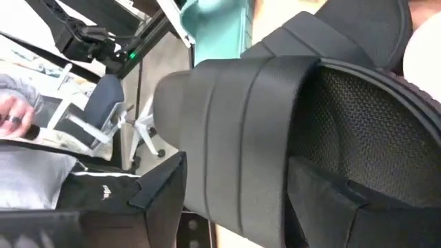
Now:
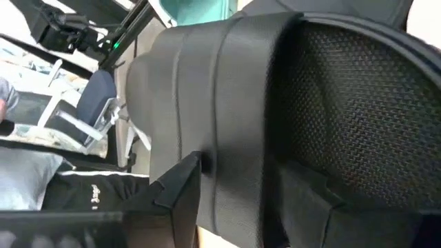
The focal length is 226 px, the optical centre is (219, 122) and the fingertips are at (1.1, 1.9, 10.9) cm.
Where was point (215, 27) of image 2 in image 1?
[248, 65]
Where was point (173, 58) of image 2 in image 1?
[207, 88]
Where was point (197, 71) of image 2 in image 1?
[229, 103]
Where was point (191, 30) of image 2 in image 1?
[227, 64]
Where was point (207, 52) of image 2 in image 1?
[240, 87]
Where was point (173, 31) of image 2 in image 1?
[212, 63]
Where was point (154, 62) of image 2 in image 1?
[190, 89]
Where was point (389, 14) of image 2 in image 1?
[387, 53]
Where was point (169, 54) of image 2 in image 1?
[205, 84]
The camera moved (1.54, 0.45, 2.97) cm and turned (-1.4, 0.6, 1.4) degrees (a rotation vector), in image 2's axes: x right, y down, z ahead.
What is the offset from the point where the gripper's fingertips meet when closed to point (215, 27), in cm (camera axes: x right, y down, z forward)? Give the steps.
Same point in image 1: (248, 65)
Lens distortion: small
Without the rotation = (248, 65) rotated by (1.4, -0.6, -1.4) degrees = (244, 58)
Shift in y = 58 - 27 = 31 px
Pixels from centre = 58 - 122 = -64 px
Depth = (focal length · move down - pixels from centre · move ahead) / shift = (226 · 0.45 - (-64) · 2.97) / 31 = (101.7 - (-190.08)) / 31 = 291.78 / 31 = 9.4 cm
Right of the camera = (x - centre x) · depth / focal length = (215 - 219) · 9.4 / 226 = -0.2 cm
Down from the camera = (y - centre y) · depth / focal length = (27 - 122) · 9.4 / 226 = -4.0 cm
Offset = (right, down, depth) - fingertips = (-0.2, -4.0, 9.4) - (1.1, 1.9, 10.9) = (-1.3, -5.9, -1.5) cm
Would closing now pinch that exact spot? no
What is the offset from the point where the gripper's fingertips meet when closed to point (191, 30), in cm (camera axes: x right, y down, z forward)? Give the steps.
Same point in image 1: (227, 64)
Lens distortion: small
Without the rotation = (227, 64) rotated by (1.4, -0.6, -1.4) degrees = (223, 58)
Shift in x = 223 - 191 = 32 px
Pixels from centre = 223 - 219 = 4 px
Depth = (focal length · move right - pixels from centre · move ahead) / shift = (226 · 1.54 - 4 · 2.97) / 32 = (348.04 - 11.88) / 32 = 336.16 / 32 = 10.5 cm
Right of the camera = (x - centre x) · depth / focal length = (191 - 219) · 10.5 / 226 = -1.3 cm
Down from the camera = (y - centre y) · depth / focal length = (30 - 122) · 10.5 / 226 = -4.3 cm
Offset = (right, down, depth) - fingertips = (-1.3, -4.3, 10.5) - (1.1, 1.9, 10.9) = (-2.4, -6.2, -0.4) cm
Would closing now pinch that exact spot? no
